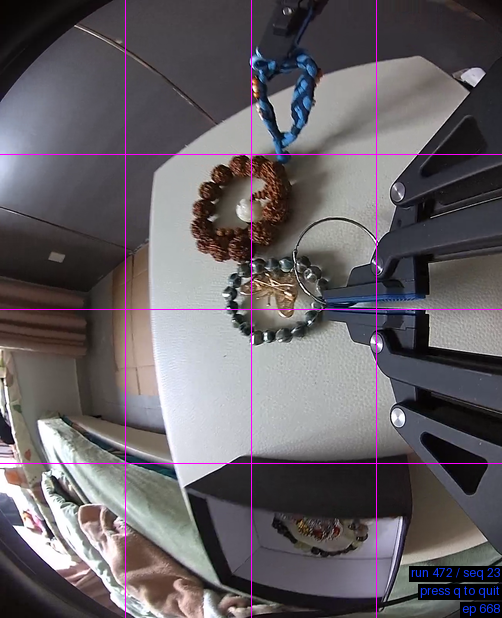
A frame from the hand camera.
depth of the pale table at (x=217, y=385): 17 cm
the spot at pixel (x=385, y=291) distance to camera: 7 cm
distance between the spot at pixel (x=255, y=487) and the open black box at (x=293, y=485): 2 cm
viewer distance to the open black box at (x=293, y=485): 10 cm
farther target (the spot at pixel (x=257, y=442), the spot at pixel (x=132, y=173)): The spot at pixel (x=132, y=173)
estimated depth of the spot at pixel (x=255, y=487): 10 cm
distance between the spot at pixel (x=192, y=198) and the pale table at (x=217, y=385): 17 cm
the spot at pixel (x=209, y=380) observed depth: 17 cm
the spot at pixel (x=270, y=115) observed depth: 12 cm
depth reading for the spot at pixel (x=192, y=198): 21 cm
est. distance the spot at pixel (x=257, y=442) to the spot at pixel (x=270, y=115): 22 cm
